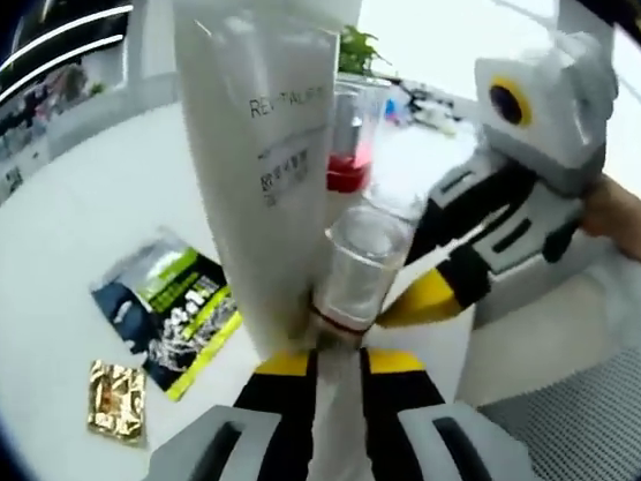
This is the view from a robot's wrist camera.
What is the distance between the camera and the spot at pixel (151, 117) (m)? Answer: Around 0.629 m
What's the camera depth reading for the flat green-and-black sachet at pixel (174, 313) (m)? Answer: Around 0.167 m
Distance of the spot at pixel (132, 203) from camera < 0.48 m? Answer: Yes
